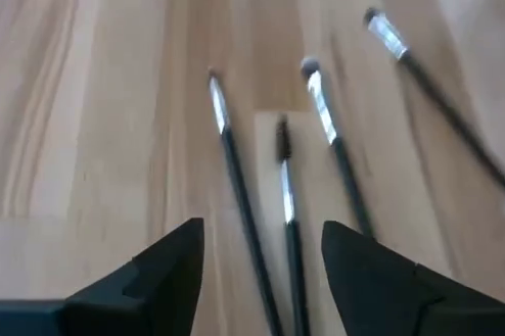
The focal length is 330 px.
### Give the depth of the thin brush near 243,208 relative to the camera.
approximately 15.7 centimeters

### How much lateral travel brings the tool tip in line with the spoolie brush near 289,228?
1.3 centimeters to the right

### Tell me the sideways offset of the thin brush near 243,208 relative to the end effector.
0.9 centimeters to the left

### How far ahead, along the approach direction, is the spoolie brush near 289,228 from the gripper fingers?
approximately 4.2 centimeters

